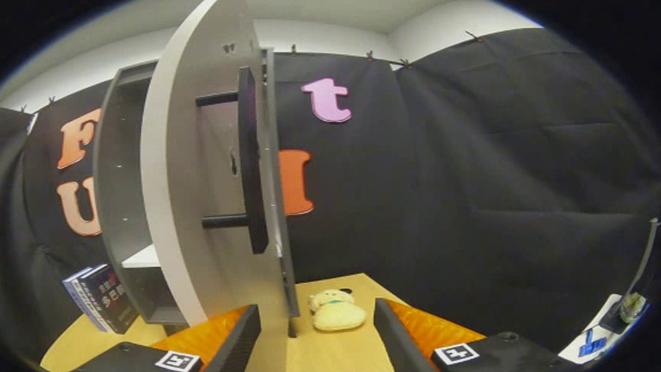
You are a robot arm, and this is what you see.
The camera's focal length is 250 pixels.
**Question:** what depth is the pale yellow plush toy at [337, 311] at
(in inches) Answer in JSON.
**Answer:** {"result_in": 23.3}

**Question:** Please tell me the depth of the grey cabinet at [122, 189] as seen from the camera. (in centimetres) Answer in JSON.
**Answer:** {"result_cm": 48.9}

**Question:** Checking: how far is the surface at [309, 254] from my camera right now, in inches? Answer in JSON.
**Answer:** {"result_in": 39.9}

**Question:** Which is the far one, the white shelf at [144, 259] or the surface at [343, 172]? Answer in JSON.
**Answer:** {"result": "surface at [343, 172]"}

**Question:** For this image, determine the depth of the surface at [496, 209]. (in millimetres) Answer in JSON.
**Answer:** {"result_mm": 819}

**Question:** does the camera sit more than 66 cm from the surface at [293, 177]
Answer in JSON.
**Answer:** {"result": true}

